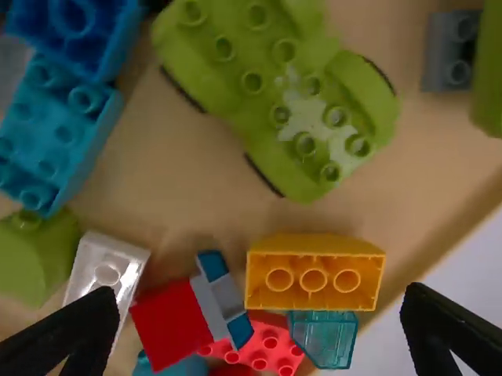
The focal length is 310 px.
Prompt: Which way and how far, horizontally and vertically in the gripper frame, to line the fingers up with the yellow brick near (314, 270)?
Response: 2.8 cm right, 3.2 cm down

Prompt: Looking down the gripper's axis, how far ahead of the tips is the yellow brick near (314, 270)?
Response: 5.2 cm

